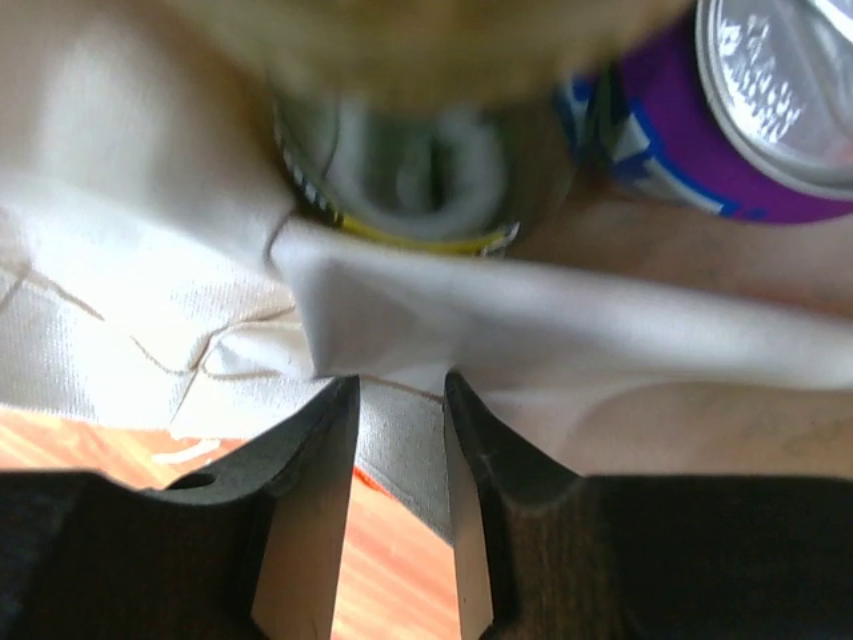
- If a robot misplaced the blurred yellow-rimmed can @ (400, 187) onto the purple can @ (761, 120)'s location, which direction in the image fixes it, right or left?
- left
- If the aim is to nudge the purple can @ (761, 120) so it ends up nearer the blurred yellow-rimmed can @ (400, 187), should the gripper contact the purple can @ (761, 120) on its left or right side from the camera's perspective?
- right
- To drag the canvas bag @ (160, 267) toward the middle of the image, which side of it do you hold, right or left?
- right
